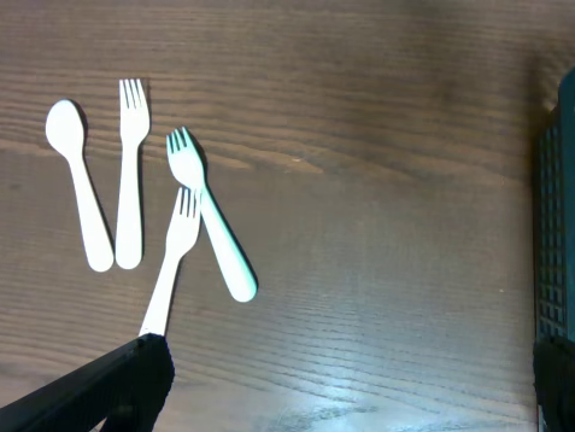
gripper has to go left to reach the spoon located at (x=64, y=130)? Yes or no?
yes
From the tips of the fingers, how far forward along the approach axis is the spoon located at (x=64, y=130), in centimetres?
28 centimetres
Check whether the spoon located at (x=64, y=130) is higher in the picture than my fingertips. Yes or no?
yes
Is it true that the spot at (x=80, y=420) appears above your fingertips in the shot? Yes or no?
no
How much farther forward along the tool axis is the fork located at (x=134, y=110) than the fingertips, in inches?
11 inches
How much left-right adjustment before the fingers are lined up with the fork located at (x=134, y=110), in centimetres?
left by 19 centimetres
